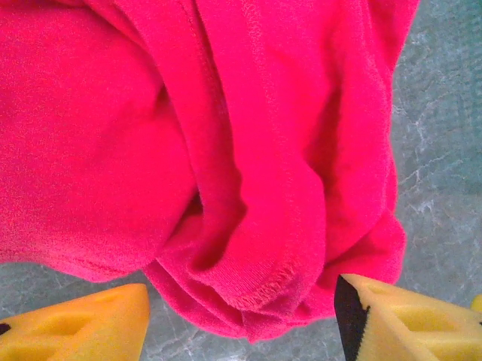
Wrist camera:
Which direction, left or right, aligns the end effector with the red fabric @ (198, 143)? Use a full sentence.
With respect to the fingers, the red fabric is located on the left.
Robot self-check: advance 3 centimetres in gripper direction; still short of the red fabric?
yes
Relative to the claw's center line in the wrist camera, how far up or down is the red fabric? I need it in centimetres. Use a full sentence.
The end-effector-frame vertical offset from the gripper line to the red fabric comes out to 3.4 centimetres up.
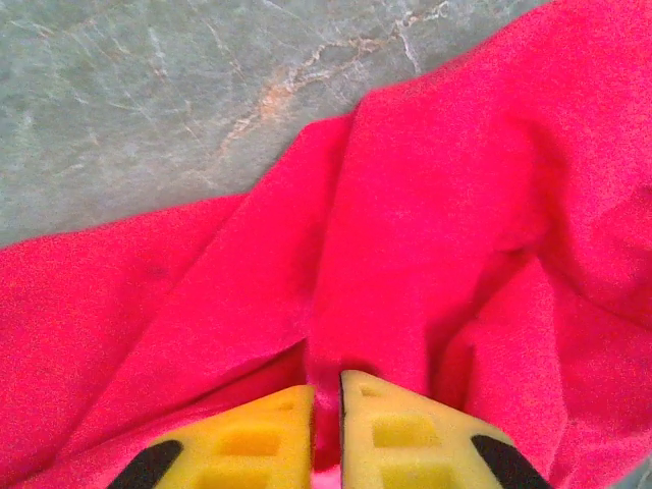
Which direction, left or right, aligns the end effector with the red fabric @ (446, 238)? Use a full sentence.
With respect to the fingers, the red fabric is located on the right.
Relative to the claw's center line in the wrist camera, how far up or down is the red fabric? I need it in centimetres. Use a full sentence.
The end-effector-frame vertical offset from the gripper line to the red fabric comes out to 1.7 centimetres up.
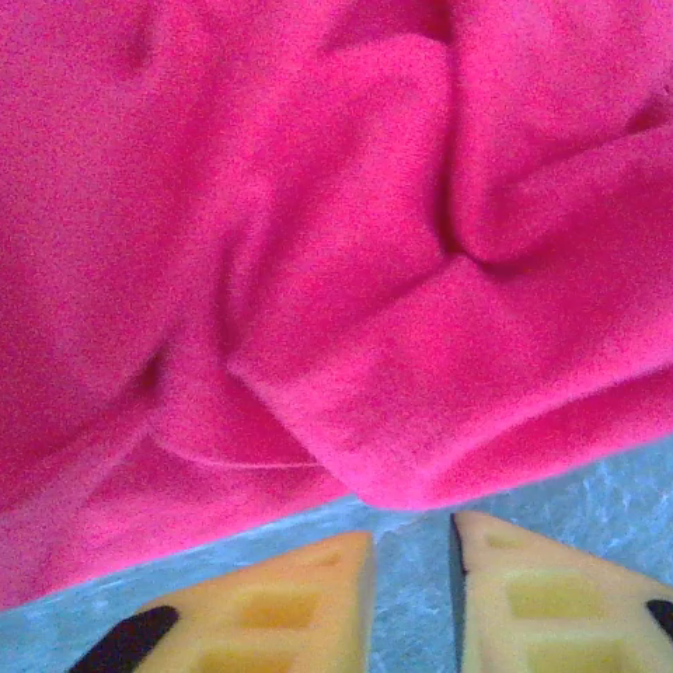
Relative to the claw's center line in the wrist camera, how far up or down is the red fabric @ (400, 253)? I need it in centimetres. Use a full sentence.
The end-effector-frame vertical offset from the gripper line to the red fabric comes out to 3.3 centimetres up.
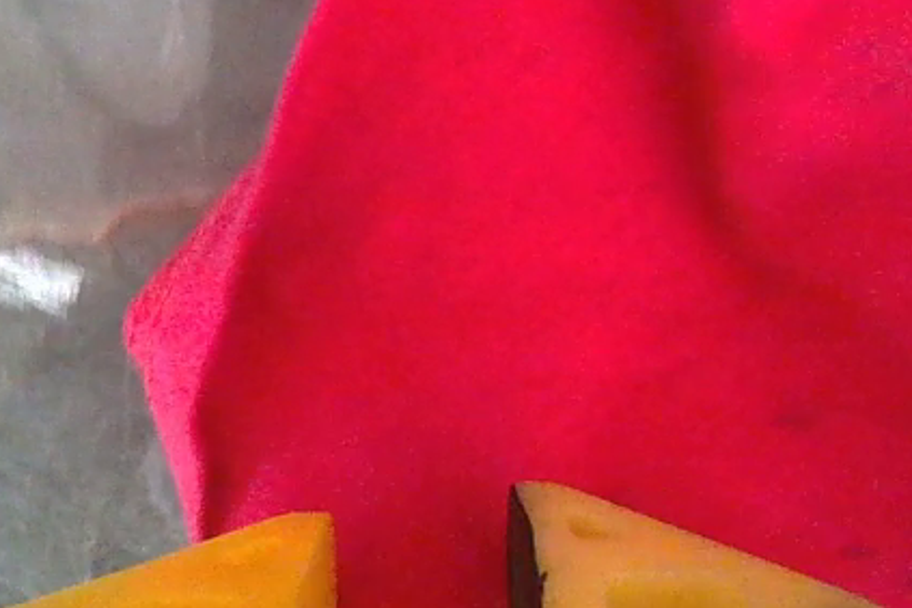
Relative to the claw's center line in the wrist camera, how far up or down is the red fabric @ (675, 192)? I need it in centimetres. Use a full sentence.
The end-effector-frame vertical offset from the gripper line to the red fabric comes out to 2.6 centimetres up.
